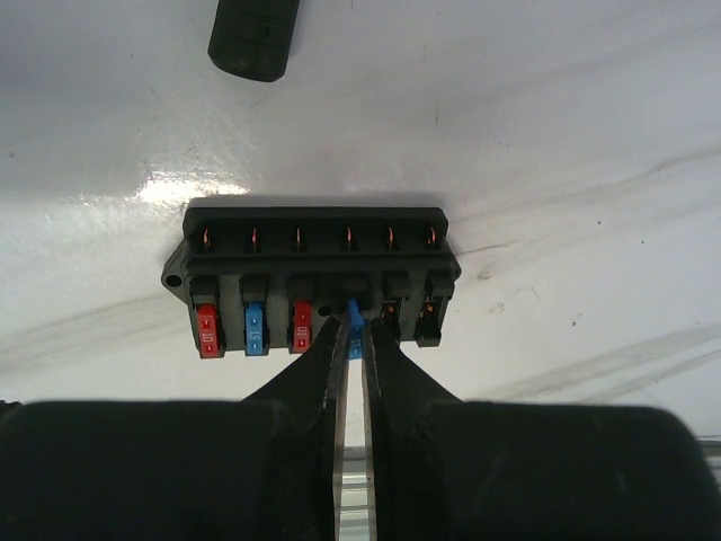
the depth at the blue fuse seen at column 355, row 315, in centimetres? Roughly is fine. The blue fuse seen at column 355, row 315 sits 14 centimetres from the camera.
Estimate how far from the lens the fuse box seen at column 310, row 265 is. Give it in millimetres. From the lens, the fuse box seen at column 310, row 265 is about 147 millimetres away.
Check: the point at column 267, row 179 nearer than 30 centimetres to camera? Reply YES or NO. YES.
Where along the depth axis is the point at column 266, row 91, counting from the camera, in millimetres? From the viewpoint of this photo, the point at column 266, row 91 is 134 millimetres away.
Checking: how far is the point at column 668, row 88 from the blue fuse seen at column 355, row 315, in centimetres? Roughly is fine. As the crow flies, the point at column 668, row 88 to the blue fuse seen at column 355, row 315 is 14 centimetres.
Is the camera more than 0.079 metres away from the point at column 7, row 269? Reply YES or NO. YES.
